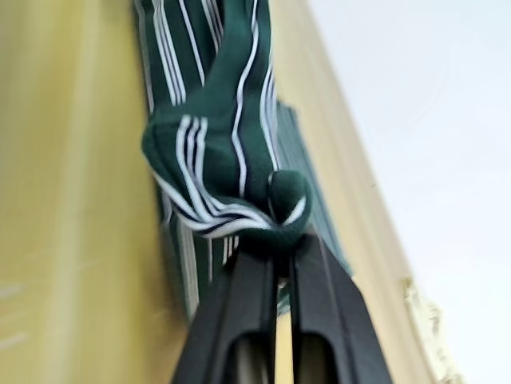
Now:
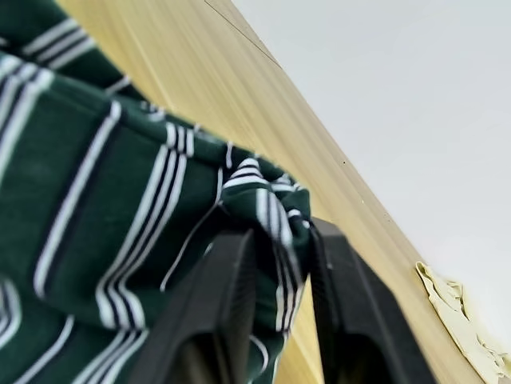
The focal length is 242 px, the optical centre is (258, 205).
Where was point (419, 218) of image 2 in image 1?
[418, 242]
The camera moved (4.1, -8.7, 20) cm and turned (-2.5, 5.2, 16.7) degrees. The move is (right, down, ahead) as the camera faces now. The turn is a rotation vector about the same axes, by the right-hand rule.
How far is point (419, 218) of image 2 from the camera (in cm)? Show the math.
In image 1: (418, 242)
Lens distortion: small
Without the rotation = (418, 242) rotated by (2.5, -5.2, -16.7) degrees = (390, 188)
Parallax in y = 188 - 218 = -30 px
Pixels from centre = 188 - 205 = -17 px
Depth = (focal length · move down - pixels from centre · move ahead) / parallax = (242 · (-8.7) - (-17) · 20) / (-30) = (-2105.4 - (-340)) / (-30) = -1765.4 / (-30) = 58.8 cm
